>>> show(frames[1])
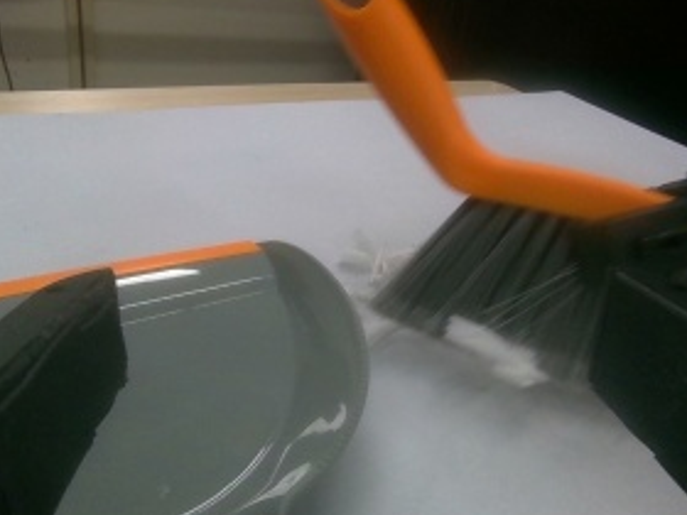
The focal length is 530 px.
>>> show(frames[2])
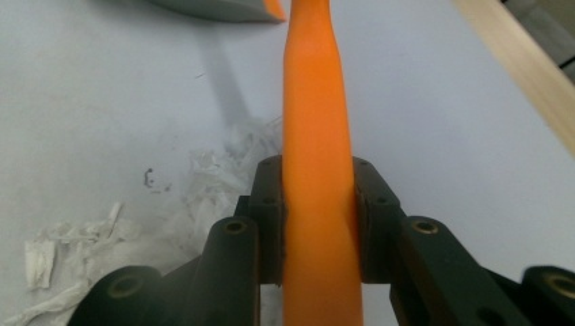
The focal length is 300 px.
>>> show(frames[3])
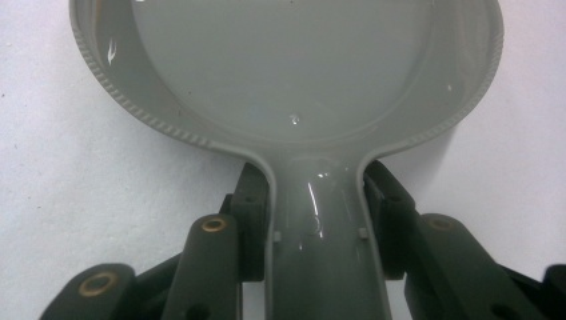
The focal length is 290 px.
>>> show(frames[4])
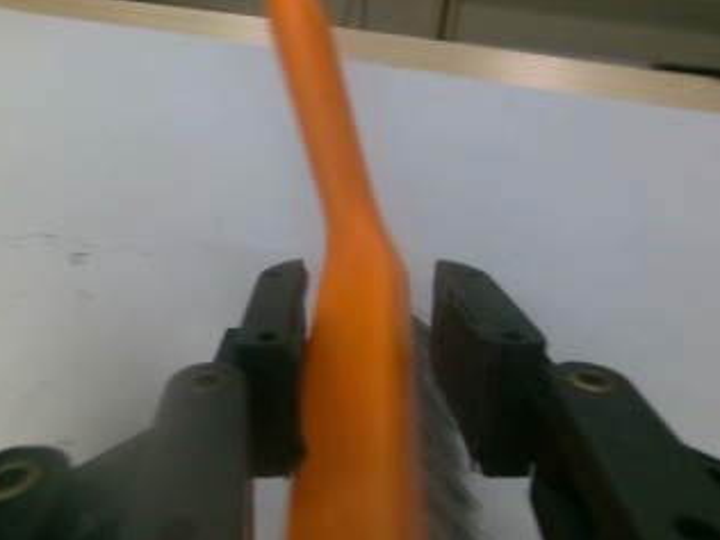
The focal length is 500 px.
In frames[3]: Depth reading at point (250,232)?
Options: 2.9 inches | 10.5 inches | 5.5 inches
2.9 inches
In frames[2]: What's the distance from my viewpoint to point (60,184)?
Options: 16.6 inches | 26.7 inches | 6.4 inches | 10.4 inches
6.4 inches
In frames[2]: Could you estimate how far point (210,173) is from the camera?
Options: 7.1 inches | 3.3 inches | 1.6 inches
7.1 inches
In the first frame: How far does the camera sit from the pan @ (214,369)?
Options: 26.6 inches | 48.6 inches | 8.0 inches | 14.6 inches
8.0 inches
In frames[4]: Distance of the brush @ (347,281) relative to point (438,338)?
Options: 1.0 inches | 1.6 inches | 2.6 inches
1.0 inches
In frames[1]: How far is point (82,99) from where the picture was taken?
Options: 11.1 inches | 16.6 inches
16.6 inches
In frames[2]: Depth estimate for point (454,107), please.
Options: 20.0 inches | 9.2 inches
9.2 inches
